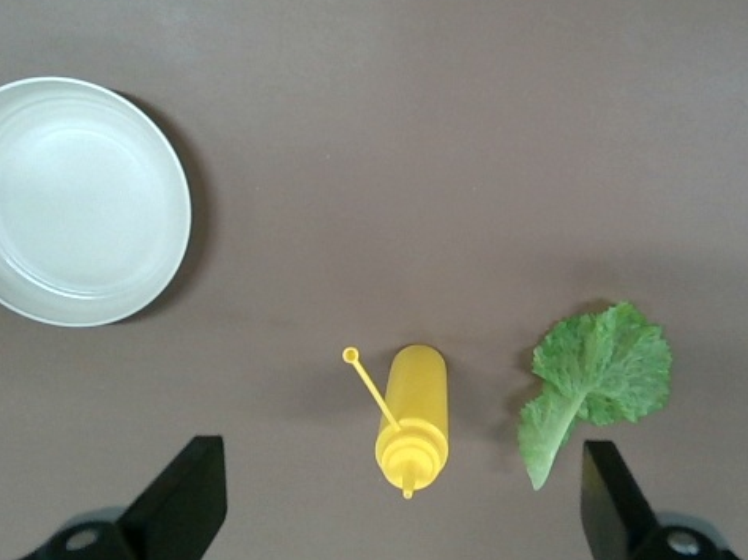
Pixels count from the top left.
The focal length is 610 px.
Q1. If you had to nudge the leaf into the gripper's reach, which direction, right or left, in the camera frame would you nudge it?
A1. left

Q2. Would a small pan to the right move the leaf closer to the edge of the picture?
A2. no

